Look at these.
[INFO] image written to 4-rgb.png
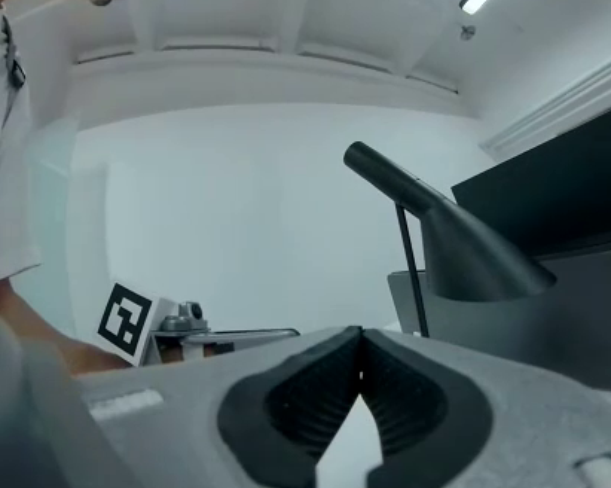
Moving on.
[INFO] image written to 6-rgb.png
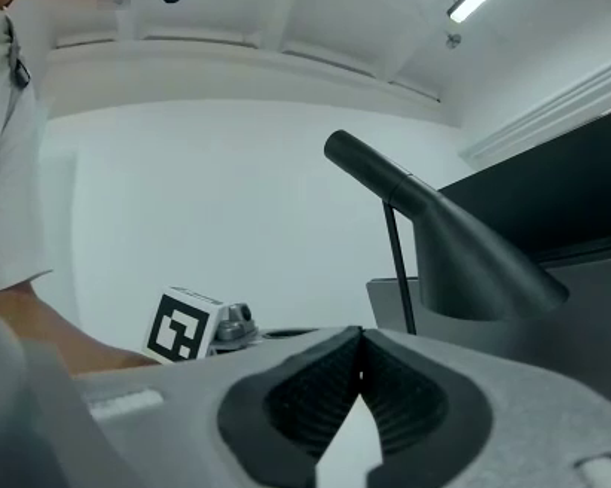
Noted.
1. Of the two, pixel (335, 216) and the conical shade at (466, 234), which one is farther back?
Pixel (335, 216)
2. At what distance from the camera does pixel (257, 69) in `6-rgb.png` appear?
Roughly 2.01 m
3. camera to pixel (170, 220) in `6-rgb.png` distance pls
Roughly 1.42 m
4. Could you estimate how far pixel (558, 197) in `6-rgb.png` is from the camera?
Roughly 0.27 m
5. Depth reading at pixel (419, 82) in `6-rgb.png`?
Roughly 2.62 m
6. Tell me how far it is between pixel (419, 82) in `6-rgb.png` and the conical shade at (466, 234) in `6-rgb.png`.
Roughly 3.80 m
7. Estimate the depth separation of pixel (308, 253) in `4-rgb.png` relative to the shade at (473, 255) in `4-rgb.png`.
Roughly 1.44 m
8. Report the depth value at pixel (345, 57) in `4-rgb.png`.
Roughly 2.20 m
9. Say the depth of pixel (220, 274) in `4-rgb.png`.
Roughly 1.53 m
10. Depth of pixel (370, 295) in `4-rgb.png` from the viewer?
Roughly 1.65 m
